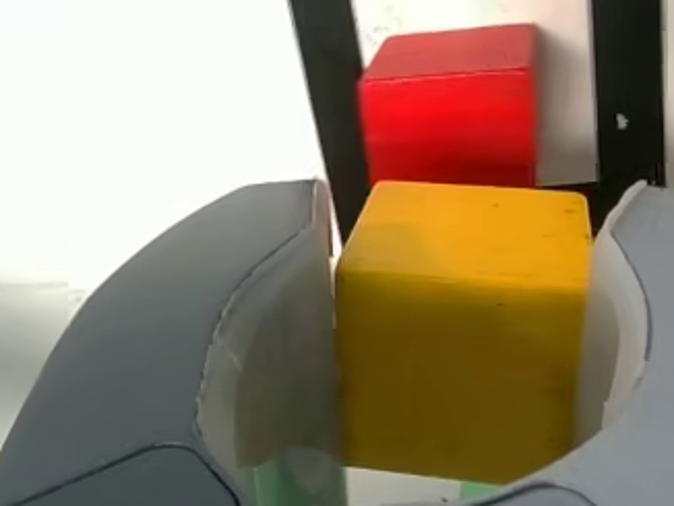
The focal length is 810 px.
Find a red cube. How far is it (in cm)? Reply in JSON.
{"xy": [449, 98], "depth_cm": 18.8}
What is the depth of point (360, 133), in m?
0.240
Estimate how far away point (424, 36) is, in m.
0.217
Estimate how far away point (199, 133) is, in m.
0.252
